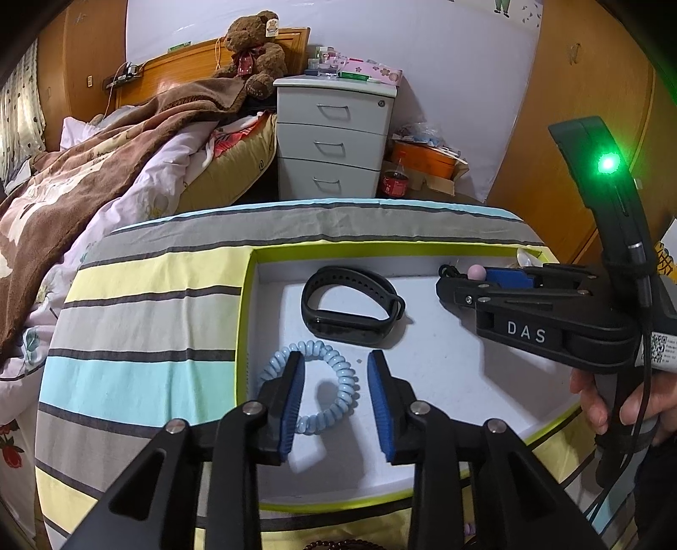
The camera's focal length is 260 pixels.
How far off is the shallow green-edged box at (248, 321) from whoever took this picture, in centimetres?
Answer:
In camera coordinates, the shallow green-edged box at (248, 321) has a depth of 13.9 centimetres.
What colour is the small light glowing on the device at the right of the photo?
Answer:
The small light is glowing bright green.
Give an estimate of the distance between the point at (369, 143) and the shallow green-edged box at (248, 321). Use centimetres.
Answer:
Between the point at (369, 143) and the shallow green-edged box at (248, 321), the distance is 81.9 centimetres.
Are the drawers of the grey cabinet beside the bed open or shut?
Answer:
The drawers are shut.
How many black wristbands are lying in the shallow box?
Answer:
Just one
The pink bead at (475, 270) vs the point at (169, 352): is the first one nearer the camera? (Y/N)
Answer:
N.
